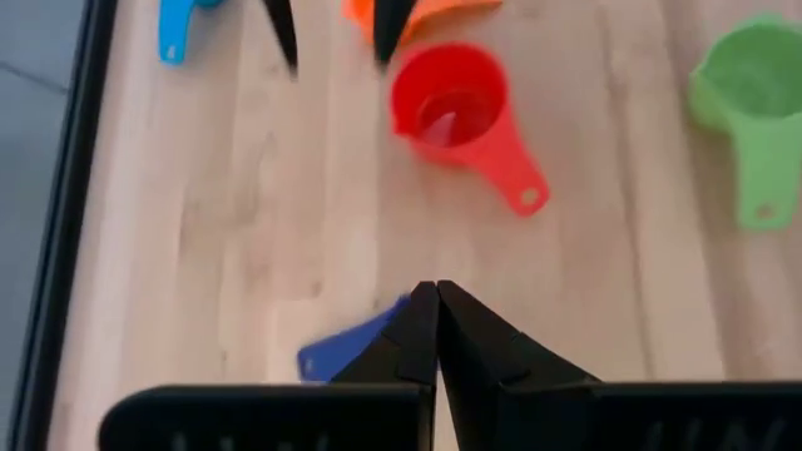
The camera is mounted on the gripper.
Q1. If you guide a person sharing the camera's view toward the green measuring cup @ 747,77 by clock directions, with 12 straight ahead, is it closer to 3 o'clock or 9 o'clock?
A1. 3 o'clock

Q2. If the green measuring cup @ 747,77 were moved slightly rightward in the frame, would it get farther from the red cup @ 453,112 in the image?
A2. Yes

